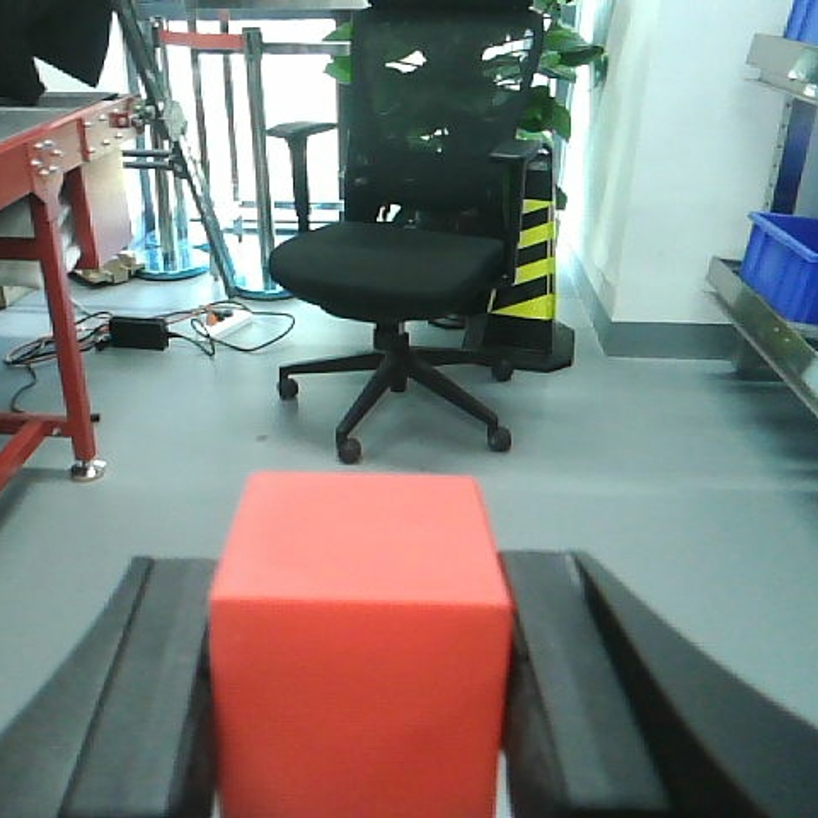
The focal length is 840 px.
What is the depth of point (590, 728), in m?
0.08
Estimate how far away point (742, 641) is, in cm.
143.2
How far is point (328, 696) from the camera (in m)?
0.09
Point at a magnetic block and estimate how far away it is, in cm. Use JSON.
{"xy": [362, 605], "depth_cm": 8.3}
